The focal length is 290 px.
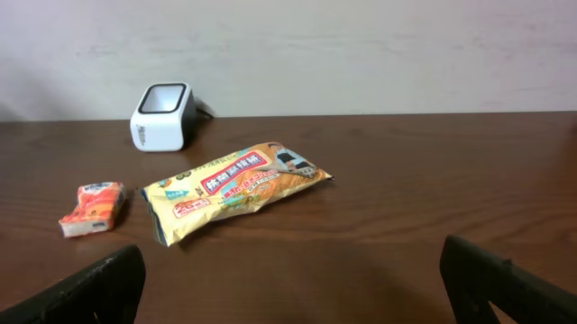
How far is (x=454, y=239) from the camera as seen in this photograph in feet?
0.29

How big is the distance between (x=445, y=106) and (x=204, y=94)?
487mm

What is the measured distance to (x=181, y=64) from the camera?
56.1 cm

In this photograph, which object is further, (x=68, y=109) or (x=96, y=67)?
(x=68, y=109)

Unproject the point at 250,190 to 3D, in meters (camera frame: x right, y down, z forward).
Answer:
(-0.041, 0.034, 0.337)

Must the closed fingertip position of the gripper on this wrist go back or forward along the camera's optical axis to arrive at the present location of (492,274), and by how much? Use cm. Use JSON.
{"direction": "back", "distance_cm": 2.3}

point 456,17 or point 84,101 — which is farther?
point 84,101

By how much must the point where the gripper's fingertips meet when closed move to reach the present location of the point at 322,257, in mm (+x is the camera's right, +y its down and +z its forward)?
(37, 64, 201)

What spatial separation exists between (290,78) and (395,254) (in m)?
0.39

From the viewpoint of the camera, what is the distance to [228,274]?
284 mm

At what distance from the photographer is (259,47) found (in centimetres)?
53.9

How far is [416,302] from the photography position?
0.817 ft

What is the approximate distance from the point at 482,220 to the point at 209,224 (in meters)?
0.31

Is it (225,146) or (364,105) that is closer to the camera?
(225,146)

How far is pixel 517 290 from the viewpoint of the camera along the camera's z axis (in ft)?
0.21

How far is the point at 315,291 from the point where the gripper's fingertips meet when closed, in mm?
190

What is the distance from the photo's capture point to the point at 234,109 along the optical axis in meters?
0.61

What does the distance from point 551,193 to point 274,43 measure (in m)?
0.47

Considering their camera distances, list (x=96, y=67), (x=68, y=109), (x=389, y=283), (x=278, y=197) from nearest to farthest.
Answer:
(x=389, y=283), (x=278, y=197), (x=96, y=67), (x=68, y=109)

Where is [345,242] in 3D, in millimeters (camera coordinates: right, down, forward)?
(64, 87, 311)

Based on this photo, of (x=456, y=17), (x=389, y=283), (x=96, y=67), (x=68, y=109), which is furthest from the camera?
(x=68, y=109)

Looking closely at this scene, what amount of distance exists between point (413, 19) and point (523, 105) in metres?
0.29

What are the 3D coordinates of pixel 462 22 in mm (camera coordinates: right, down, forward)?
(307, -241, 502)

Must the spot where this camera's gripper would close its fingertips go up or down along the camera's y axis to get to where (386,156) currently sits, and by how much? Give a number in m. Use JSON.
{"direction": "up", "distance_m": 0.042}

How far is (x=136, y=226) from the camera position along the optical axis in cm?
34.7

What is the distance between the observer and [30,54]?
56.6 centimetres

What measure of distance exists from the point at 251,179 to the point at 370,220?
147 millimetres
